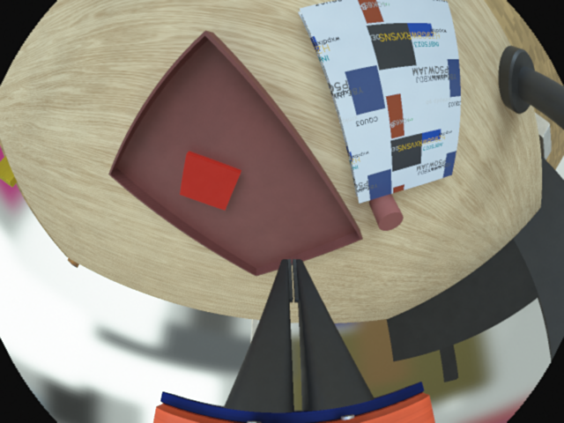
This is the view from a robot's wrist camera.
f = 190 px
Question: Does the tray seen at (241,138) or the book seen at (390,88) sit farther from the camera? Return JSON.
Answer: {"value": "tray"}

Question: Identify the one closer to the camera: the tile seen at (208,181) or the spot at pixel (481,293). Return JSON.
Answer: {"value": "tile seen at (208,181)"}

Question: Camera distance of the cylinder seen at (386,212) (inches)? Return JSON.
Answer: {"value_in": 7.3}

Question: Where along the depth axis is the spot at pixel (395,275), counting from the camera (inches)? Return JSON.
Answer: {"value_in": 15.4}

Question: What is the distance between the camera and the spot at pixel (177,252) (inches)? Return JSON.
Answer: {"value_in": 12.2}

Question: Looking at this photo, what's the depth of the spot at pixel (417,124) (inches)? Return JSON.
Answer: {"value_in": 5.2}

